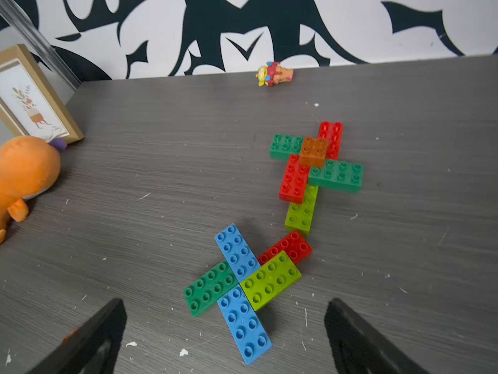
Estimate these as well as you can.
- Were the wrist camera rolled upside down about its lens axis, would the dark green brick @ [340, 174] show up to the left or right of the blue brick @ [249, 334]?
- Left.
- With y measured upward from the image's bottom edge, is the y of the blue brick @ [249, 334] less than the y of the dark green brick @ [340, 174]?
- Yes.
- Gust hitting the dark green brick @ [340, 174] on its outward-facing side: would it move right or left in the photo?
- Left.
